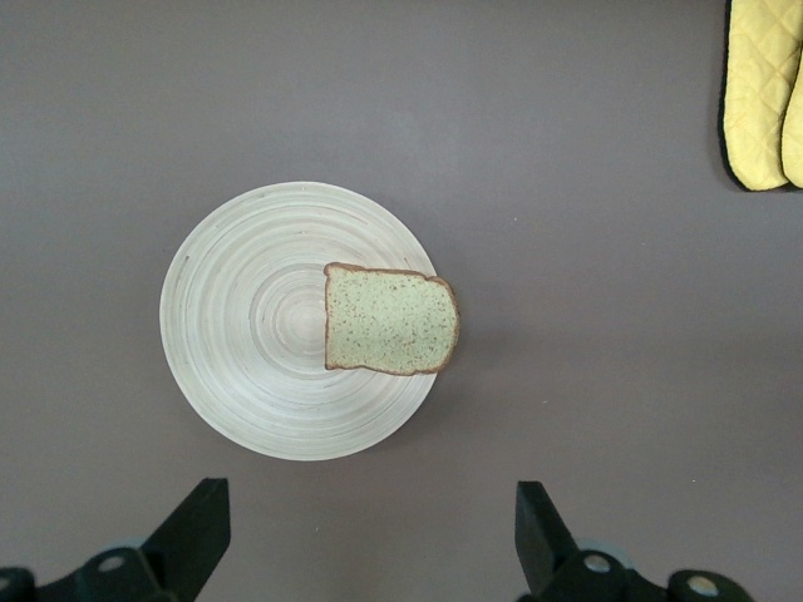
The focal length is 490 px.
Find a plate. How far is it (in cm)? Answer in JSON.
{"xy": [241, 310], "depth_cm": 53.4}
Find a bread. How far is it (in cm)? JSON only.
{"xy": [392, 319], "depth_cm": 50.4}
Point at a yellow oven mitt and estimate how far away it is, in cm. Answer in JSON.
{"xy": [765, 30], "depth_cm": 48.8}
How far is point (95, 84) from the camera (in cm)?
50.2
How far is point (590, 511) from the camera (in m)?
0.581
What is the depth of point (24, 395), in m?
0.551
